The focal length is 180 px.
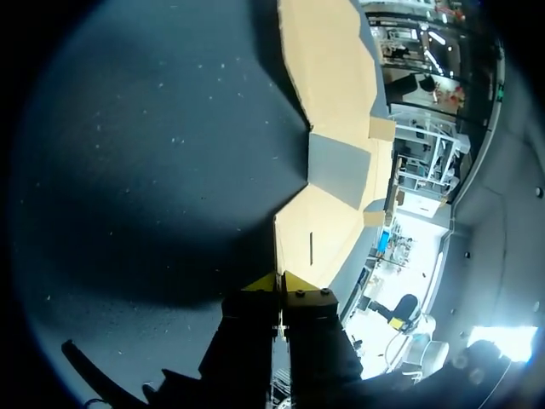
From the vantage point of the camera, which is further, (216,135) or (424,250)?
(424,250)

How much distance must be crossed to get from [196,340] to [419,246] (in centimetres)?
528.5

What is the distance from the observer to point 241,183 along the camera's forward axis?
0.079 meters

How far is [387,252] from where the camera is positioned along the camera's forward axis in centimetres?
403.6

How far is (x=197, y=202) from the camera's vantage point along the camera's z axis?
0.210 ft

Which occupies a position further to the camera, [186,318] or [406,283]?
[406,283]

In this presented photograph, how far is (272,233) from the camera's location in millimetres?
108

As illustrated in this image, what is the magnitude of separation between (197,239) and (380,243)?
2185mm

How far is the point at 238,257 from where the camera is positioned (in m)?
0.090

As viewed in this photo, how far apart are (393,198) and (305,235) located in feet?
4.960

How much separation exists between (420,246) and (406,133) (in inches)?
124.60

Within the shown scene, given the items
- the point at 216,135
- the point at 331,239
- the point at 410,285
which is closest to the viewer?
the point at 216,135

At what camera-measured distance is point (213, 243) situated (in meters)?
0.075

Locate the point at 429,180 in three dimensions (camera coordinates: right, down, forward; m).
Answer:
(2.874, -0.584, 2.532)

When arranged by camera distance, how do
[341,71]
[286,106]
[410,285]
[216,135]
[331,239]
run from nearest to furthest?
[216,135] → [286,106] → [341,71] → [331,239] → [410,285]

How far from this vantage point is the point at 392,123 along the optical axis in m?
0.202

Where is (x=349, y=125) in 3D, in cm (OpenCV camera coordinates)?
(7.0, -8.5, 15.7)

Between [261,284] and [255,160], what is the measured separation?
0.223 ft

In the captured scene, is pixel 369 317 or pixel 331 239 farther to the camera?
pixel 369 317

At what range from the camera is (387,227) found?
59.61 inches

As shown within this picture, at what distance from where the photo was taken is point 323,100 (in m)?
0.109

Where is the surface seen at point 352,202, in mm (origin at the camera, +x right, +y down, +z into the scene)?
(44, -5, 102)

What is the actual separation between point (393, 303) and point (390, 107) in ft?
14.088
